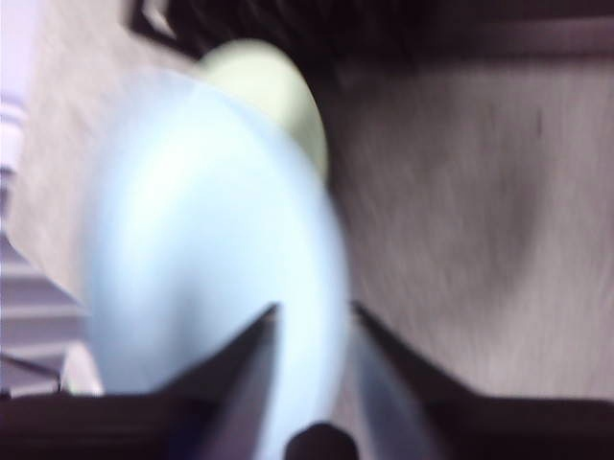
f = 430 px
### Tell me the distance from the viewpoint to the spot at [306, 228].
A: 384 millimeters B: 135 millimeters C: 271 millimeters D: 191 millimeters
D

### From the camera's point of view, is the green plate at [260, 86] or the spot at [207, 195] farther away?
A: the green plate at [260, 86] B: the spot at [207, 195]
A

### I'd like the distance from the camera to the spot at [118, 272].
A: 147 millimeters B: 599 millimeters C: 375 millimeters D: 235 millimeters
D

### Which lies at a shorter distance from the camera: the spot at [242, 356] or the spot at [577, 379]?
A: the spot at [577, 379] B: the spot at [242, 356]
B

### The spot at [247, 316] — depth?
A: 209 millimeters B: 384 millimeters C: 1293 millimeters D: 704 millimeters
A

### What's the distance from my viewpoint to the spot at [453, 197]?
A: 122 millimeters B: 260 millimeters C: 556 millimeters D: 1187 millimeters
B

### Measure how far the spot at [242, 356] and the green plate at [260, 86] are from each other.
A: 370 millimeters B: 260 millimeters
B

